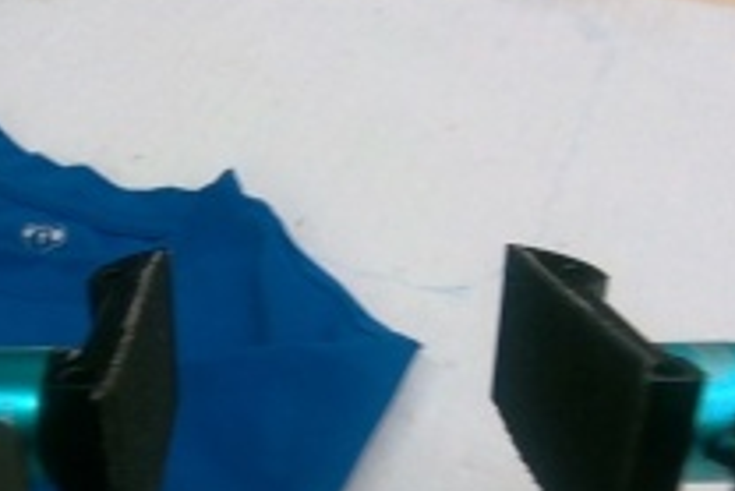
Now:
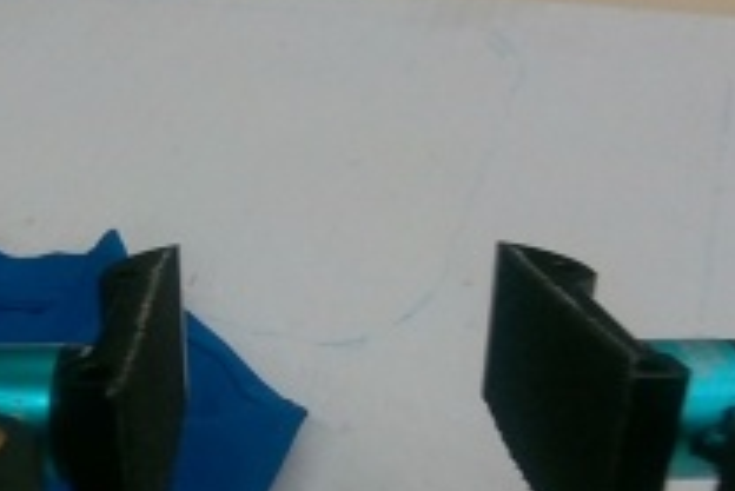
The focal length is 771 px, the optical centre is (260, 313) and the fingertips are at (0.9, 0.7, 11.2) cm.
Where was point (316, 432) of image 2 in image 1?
[423, 365]
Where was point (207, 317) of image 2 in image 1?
[316, 255]
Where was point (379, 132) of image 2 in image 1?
[474, 101]
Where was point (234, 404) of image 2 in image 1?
[349, 334]
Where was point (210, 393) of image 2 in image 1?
[326, 323]
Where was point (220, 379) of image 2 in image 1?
[335, 311]
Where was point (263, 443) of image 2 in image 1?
[377, 370]
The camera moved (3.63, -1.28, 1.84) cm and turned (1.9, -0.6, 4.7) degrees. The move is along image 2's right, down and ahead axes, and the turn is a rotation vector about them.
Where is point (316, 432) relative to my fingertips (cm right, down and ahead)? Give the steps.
Match in image 1: (423, 365)
Lens distortion: small
Without the rotation = (423, 365) rotated by (-1.9, 0.6, -4.7) degrees = (437, 377)
Shift in x = 437 - 316 = 121 px
Pixels from centre = 437 - 260 = 177 px
Depth = (focal length · move right - pixels from centre · move ahead) / shift = (771 · 3.63 - 177 · 1.84) / 121 = (2798.73 - 325.68) / 121 = 2473.05 / 121 = 20.4 cm
Right of the camera = (x - centre x) · depth / focal length = (316 - 260) · 20.4 / 771 = 1.5 cm
Down from the camera = (y - centre y) · depth / focal length = (432 - 313) · 20.4 / 771 = 3.1 cm
From the fingertips = (right, down, depth) - fingertips = (1.5, 3.1, 20.4) - (0.9, 0.7, 11.2) = (0.6, 2.4, 9.2) cm
Between the fingers? no
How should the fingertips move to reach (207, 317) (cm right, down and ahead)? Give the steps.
Match in image 1: (316, 255)
Lens distortion: small
Without the rotation = (316, 255) rotated by (-1.9, 0.6, -4.7) degrees = (320, 276)
Shift in x = 320 - 207 = 113 px
Pixels from centre = 320 - 260 = 60 px
Depth = (focal length · move right - pixels from centre · move ahead) / shift = (771 · 3.63 - 60 · 1.84) / 113 = (2798.73 - 110.4) / 113 = 2688.33 / 113 = 23.8 cm
Right of the camera = (x - centre x) · depth / focal length = (207 - 260) · 23.8 / 771 = -1.6 cm
Down from the camera = (y - centre y) · depth / focal length = (317 - 313) · 23.8 / 771 = 0.1 cm
From the fingertips = (right, down, depth) - fingertips = (-1.6, 0.1, 23.8) - (0.9, 0.7, 11.2) = (-2.5, -0.6, 12.6) cm
Between the fingers? no
